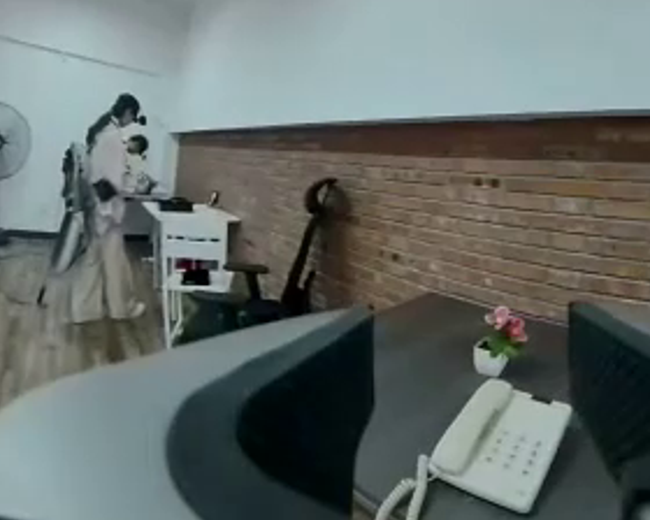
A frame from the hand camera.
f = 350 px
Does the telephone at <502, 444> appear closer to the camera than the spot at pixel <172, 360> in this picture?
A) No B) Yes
A)
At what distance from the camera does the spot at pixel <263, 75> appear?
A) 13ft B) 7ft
B)
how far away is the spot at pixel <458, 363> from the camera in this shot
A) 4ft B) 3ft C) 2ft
B)
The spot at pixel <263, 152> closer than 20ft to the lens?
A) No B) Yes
B)
